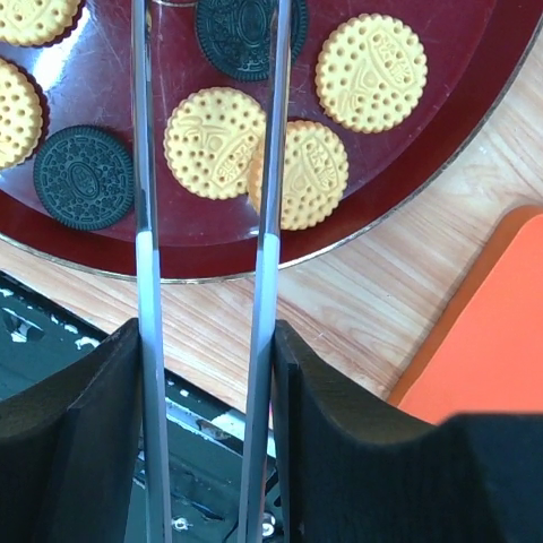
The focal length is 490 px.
After a horizontal flip of the picture, which one should I tell a viewer is the leftmost, the golden cookie seen at column 371, row 67 or the black cookie seen at column 84, row 161?
(A) the black cookie
(B) the golden cookie
B

If a pan meant to centre the golden cookie seen at column 371, row 67 went the wrong way, which edge of the view would the golden cookie seen at column 371, row 67 drift toward, left or right?
(A) right
(B) left
A

If you slide a card upward over the picture from the bottom, which of the black cookie seen at column 84, row 161 or the golden cookie seen at column 371, row 67 disappears sooner?
(A) the golden cookie
(B) the black cookie
B

If the dark red round plate seen at column 474, row 33 is the target, which direction of camera turn would worsen the aim, left or right?
(A) left
(B) right
A

